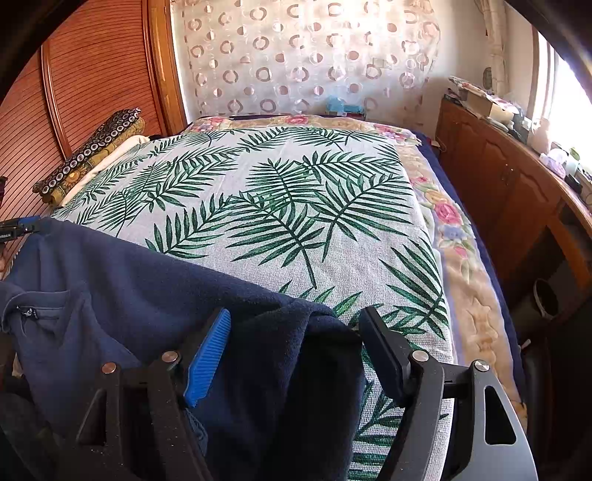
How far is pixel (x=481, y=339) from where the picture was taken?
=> Approx. 35.1 cm
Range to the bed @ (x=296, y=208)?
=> Approx. 21.9 cm
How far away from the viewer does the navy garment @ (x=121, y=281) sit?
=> Approx. 13.3 cm
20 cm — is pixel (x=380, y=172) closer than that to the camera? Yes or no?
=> No
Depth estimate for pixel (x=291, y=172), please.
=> Approx. 26.6 cm
